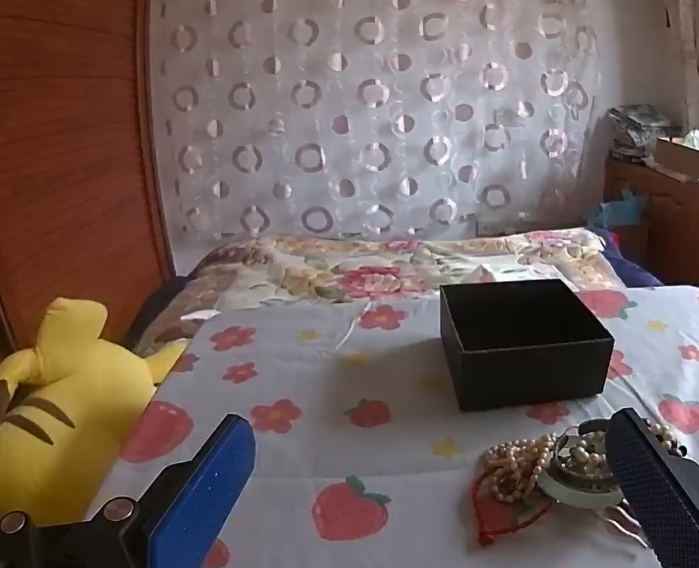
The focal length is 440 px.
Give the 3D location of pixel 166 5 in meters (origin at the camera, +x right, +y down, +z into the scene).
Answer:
(-1.031, -1.427, 1.804)

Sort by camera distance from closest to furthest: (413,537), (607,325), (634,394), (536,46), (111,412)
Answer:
(413,537)
(634,394)
(607,325)
(111,412)
(536,46)

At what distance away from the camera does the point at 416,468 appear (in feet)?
0.919

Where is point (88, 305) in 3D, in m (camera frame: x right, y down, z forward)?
(-0.408, 0.030, 0.589)

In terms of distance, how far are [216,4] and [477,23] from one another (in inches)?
51.95

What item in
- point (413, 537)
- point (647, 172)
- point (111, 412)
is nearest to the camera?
point (413, 537)

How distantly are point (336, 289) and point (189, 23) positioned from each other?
1.694 metres

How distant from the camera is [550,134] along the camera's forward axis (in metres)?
1.994

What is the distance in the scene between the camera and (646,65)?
1808 mm

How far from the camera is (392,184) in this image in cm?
216.4

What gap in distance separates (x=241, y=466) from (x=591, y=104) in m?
2.432

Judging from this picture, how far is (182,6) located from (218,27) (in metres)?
0.264

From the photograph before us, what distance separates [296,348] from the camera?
44.7cm

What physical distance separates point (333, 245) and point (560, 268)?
771 millimetres

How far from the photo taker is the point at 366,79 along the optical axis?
1.967 m

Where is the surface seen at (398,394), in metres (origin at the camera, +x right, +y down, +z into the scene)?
(0.040, 0.093, 0.360)

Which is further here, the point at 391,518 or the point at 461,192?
the point at 461,192

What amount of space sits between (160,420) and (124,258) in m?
0.896

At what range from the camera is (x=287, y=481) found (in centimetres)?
28.1

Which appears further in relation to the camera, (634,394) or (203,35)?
(203,35)

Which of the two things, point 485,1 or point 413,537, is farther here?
point 485,1

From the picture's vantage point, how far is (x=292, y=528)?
0.243 metres

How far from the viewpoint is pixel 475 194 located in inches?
85.34
